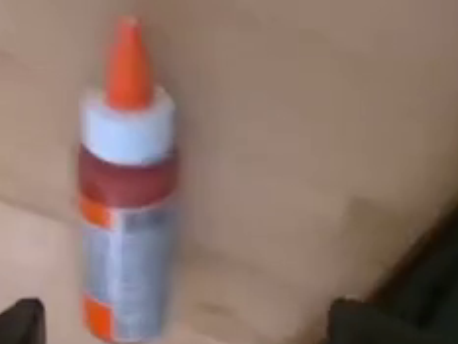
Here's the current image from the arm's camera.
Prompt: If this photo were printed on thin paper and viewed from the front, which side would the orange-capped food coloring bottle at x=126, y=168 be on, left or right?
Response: left

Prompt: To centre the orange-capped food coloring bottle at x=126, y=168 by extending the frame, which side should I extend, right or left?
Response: left

